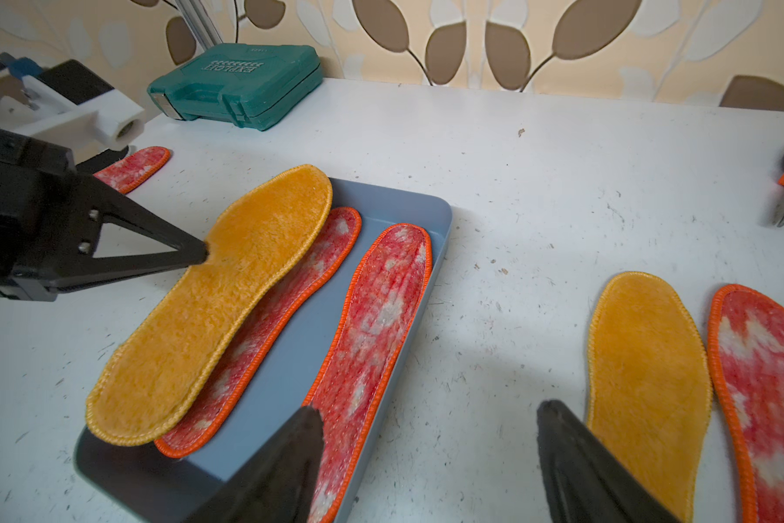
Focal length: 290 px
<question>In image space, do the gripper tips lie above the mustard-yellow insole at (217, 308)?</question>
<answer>no</answer>
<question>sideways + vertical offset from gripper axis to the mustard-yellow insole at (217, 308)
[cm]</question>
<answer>18cm left; 6cm down</answer>
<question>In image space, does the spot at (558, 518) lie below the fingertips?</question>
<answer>yes</answer>
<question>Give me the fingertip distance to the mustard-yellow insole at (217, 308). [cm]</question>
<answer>24cm</answer>
